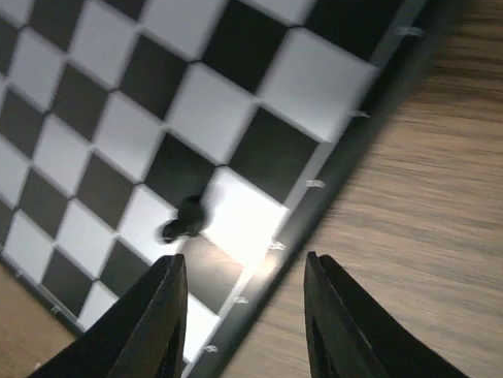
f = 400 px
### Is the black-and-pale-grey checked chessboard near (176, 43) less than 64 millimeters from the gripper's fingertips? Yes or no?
no

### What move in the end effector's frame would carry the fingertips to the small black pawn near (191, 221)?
22 millimeters left, 32 millimeters down and 64 millimeters forward

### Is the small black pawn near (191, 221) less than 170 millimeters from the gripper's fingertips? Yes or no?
yes

